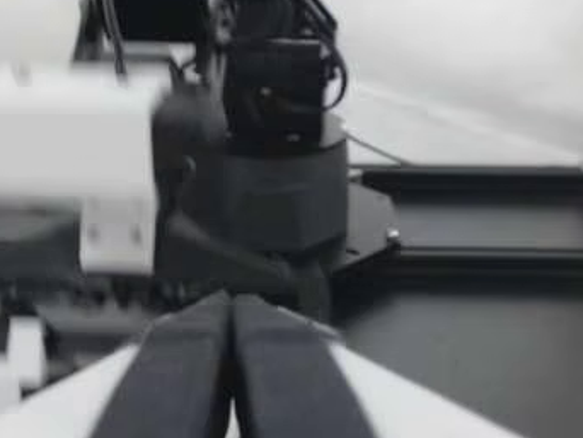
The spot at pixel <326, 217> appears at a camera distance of 75 centimeters.
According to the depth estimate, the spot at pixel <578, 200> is 91 centimeters from the camera.
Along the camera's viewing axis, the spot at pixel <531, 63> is 99 centimeters out.
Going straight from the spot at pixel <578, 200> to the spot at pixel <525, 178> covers 5 centimeters.
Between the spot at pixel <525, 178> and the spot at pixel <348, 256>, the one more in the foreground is the spot at pixel <348, 256>.
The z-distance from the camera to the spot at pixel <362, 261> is 75 centimeters.
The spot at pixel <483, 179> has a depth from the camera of 92 centimeters.
